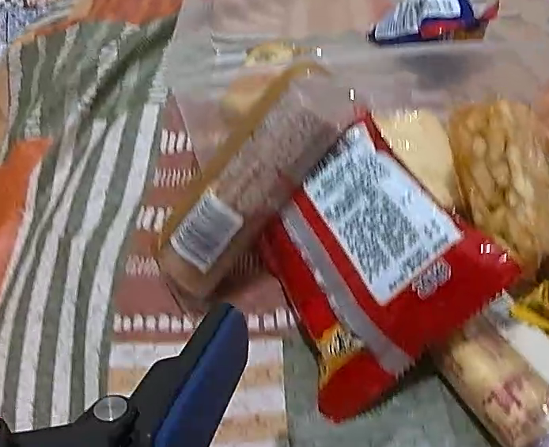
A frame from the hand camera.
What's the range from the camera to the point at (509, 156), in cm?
About 18.4 cm.

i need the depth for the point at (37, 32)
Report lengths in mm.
About 409 mm.

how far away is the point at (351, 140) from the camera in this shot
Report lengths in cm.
About 21.0 cm.

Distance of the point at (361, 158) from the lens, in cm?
About 19.9 cm.

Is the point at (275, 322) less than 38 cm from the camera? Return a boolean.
True

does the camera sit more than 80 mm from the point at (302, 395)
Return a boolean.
True

